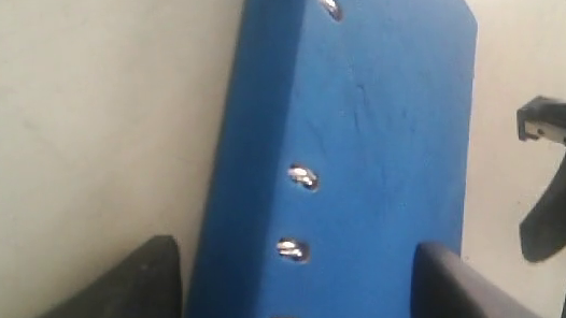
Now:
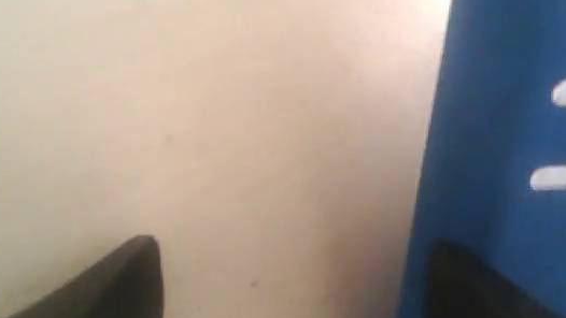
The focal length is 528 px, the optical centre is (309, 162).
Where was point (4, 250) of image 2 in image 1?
out of view
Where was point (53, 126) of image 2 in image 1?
out of view
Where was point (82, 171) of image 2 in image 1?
out of view
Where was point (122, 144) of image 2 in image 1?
out of view
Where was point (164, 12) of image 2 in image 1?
out of view
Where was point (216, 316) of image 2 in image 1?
out of view
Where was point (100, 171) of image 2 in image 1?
out of view
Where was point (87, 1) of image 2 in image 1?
out of view
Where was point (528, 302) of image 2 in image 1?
on the gripper
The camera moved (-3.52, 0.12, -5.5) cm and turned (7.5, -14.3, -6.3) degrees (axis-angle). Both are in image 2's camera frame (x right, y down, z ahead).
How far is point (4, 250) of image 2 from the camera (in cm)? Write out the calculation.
Match in image 1: out of view, so can't triangulate
Depth: about 11.9 cm
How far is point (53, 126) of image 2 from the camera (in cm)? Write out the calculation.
Match in image 1: out of view, so can't triangulate
Depth: about 12.7 cm
